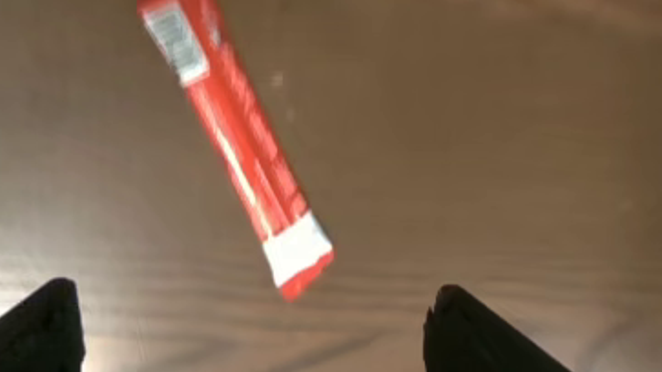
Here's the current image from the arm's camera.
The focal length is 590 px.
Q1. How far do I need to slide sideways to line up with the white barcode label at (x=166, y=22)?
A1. Left 39 mm.

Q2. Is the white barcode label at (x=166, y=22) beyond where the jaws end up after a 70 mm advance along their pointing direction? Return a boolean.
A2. True

